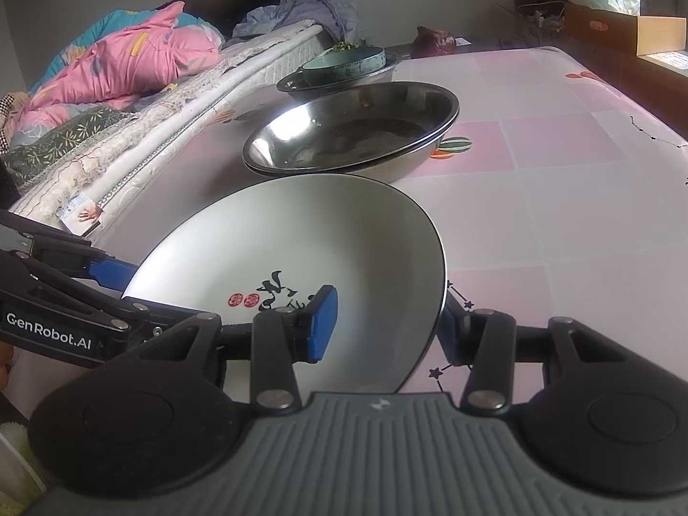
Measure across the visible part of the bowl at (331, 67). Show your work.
Actual span ~ 10.8 cm
Edge pixels: (301, 72), (385, 56)
Span in pixels = sqrt((385 - 301)**2 + (72 - 56)**2) = 86 px
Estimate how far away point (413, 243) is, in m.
0.16
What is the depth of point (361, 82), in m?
0.38
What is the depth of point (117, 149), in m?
0.44
